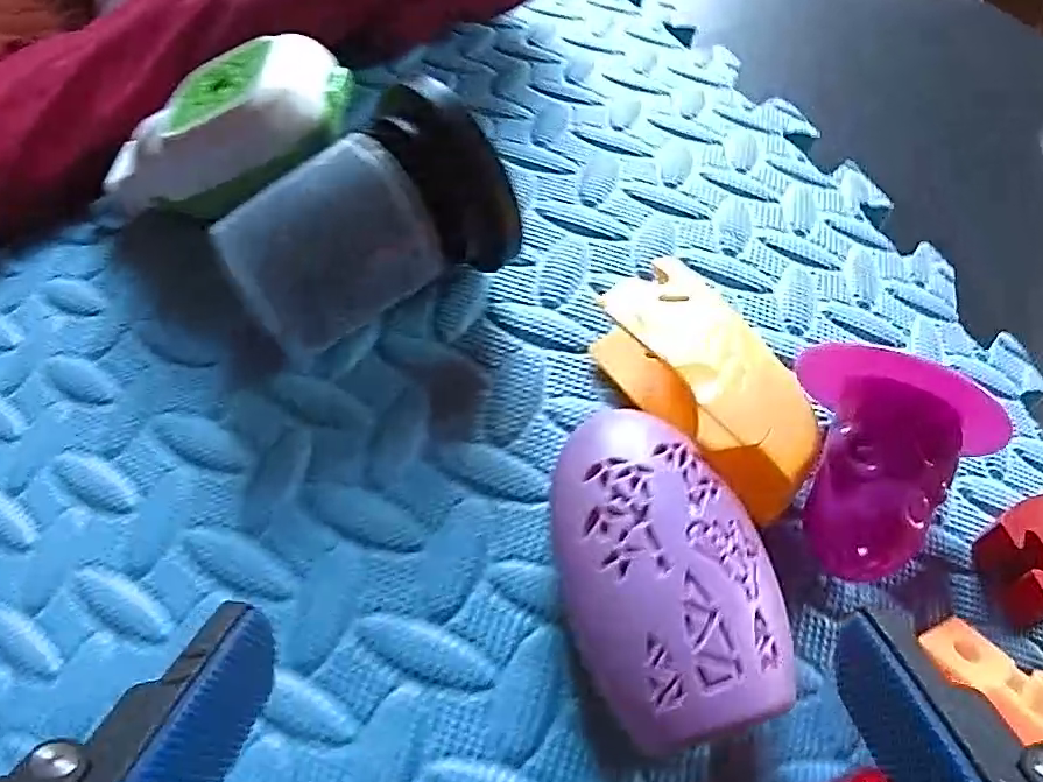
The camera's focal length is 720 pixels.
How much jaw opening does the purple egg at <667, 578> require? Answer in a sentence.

It's about 41 mm across.

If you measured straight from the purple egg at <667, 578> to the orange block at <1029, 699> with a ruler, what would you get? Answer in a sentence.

That's roughly 82 mm.

